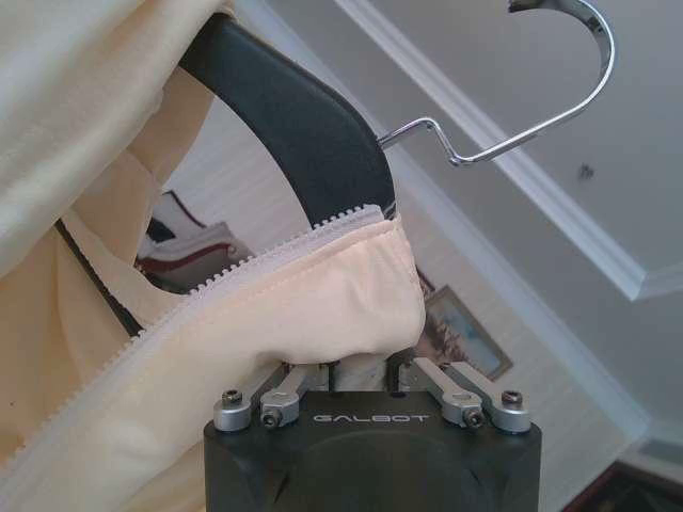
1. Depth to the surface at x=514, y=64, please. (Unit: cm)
Approximately 210.7 cm.
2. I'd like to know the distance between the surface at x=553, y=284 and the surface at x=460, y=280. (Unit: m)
0.676 m
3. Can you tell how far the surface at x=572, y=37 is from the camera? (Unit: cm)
175.2 cm from the camera.
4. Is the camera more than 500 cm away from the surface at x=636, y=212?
No.
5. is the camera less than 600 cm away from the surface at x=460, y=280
Yes.
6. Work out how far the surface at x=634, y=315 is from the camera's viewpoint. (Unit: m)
2.405 m.
